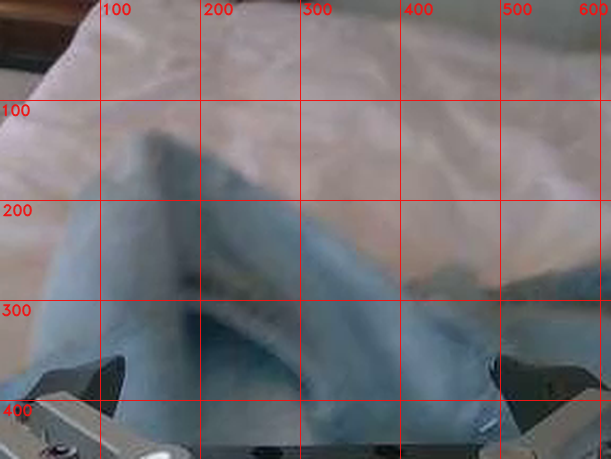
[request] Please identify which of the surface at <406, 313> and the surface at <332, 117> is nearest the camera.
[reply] Should be the surface at <406, 313>.
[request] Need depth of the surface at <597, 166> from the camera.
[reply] Somewhere near 96.4cm.
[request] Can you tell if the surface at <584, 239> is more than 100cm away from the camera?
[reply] no
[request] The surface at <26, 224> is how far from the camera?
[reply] The camera is 61.2cm from the surface at <26, 224>.
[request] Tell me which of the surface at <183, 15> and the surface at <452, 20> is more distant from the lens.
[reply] The more distant is the surface at <452, 20>.
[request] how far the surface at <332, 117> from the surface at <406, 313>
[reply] Roughly 58.2cm in a straight line.
